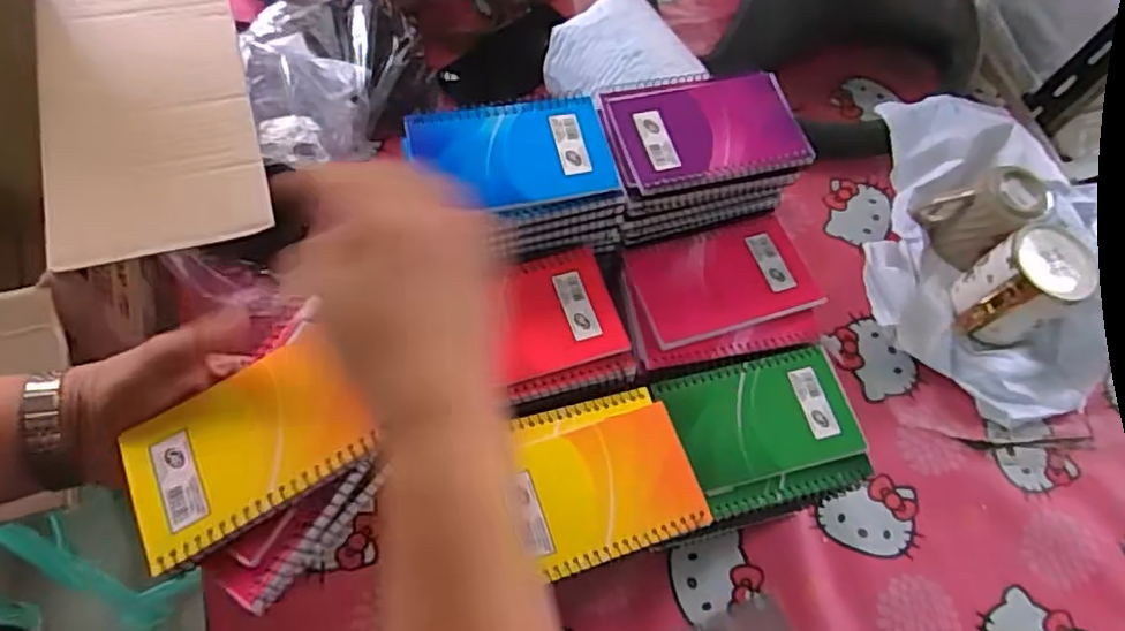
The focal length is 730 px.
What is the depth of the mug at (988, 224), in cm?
71.0
